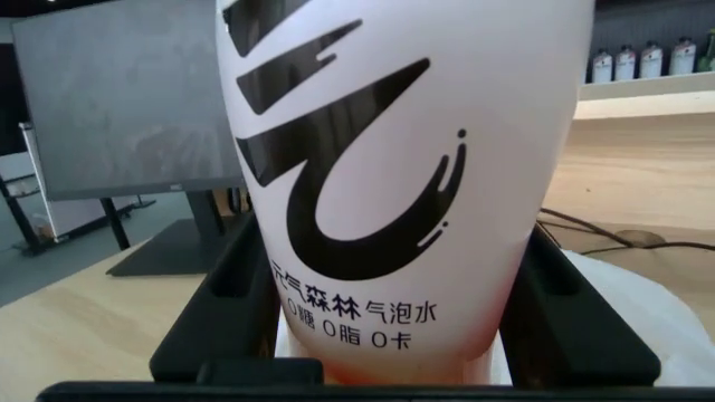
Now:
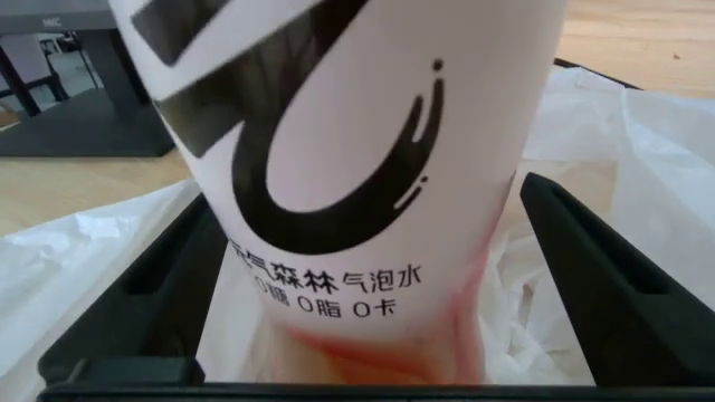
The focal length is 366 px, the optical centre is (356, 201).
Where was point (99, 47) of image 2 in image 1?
[199, 200]
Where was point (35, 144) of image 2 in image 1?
[150, 263]
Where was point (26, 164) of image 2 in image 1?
[146, 278]
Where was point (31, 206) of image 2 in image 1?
[155, 306]
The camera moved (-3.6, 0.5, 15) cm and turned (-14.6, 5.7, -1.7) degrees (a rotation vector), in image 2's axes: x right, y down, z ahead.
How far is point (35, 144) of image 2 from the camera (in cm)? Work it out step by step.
Match in image 1: (150, 263)
Lens distortion: small
With the camera's turn undone = (150, 263) rotated by (14.6, -5.7, 1.7) degrees = (101, 163)
Parallax in x = 101 - 35 = 66 px
Pixels from centre = 101 - 356 = -255 px
Depth = (focal length × move right - pixels from centre × move ahead) / parallax = (366 × (-3.6) - (-255) × 15) / 66 = (-1317.6 - (-3825)) / 66 = 2507.4 / 66 = 38.0 cm
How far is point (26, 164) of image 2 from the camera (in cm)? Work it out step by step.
Match in image 1: (146, 278)
Lens distortion: small
With the camera's turn undone = (146, 278) rotated by (14.6, -5.7, 1.7) degrees = (98, 178)
Parallax in x = 98 - 26 = 72 px
Pixels from centre = 98 - 356 = -258 px
Depth = (focal length × move right - pixels from centre × move ahead) / parallax = (366 × (-3.6) - (-258) × 15) / 72 = (-1317.6 - (-3870)) / 72 = 2552.4 / 72 = 35.5 cm
